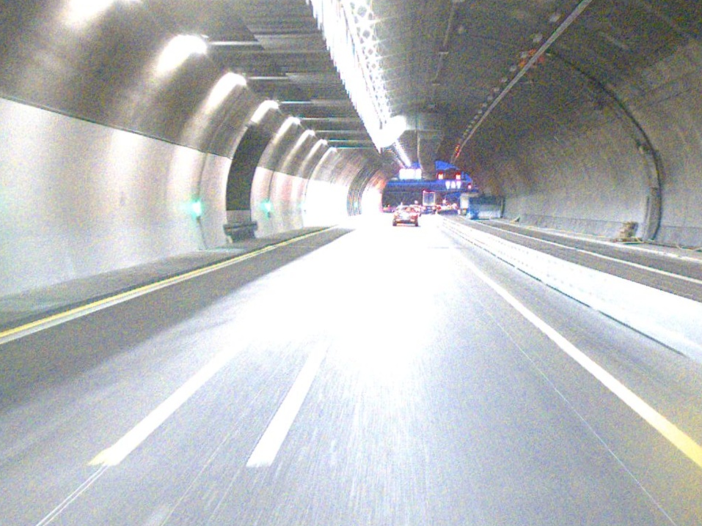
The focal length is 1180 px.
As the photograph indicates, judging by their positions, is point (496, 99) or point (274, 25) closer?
point (274, 25)

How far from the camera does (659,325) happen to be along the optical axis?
44.6 feet

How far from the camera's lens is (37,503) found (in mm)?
6147

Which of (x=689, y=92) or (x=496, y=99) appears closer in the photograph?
(x=689, y=92)

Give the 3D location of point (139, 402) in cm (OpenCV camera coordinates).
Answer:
(-164, 103, 941)

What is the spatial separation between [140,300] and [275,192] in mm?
42148

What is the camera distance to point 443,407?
9015 millimetres

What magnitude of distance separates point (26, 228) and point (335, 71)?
1483cm

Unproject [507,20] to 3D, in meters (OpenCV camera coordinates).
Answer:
(5.70, -8.41, 42.44)

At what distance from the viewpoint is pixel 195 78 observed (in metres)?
30.3

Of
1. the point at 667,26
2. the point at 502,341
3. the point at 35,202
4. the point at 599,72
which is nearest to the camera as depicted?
the point at 502,341

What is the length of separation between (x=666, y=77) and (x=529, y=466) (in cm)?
3252

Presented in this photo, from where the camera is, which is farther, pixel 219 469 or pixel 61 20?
pixel 61 20

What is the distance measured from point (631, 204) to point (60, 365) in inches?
1738

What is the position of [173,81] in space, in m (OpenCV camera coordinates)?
(-4.25, -4.16, 28.59)

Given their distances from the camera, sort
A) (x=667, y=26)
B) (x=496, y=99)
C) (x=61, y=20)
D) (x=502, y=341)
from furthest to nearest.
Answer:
(x=496, y=99) → (x=667, y=26) → (x=61, y=20) → (x=502, y=341)

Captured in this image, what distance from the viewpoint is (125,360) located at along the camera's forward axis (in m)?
11.7

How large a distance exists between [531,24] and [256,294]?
24967 mm

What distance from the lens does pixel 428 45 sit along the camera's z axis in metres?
50.9

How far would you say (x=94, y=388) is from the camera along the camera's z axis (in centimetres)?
999

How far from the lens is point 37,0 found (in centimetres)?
1777

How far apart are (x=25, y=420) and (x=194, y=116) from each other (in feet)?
83.2

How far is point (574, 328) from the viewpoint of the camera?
14945 millimetres
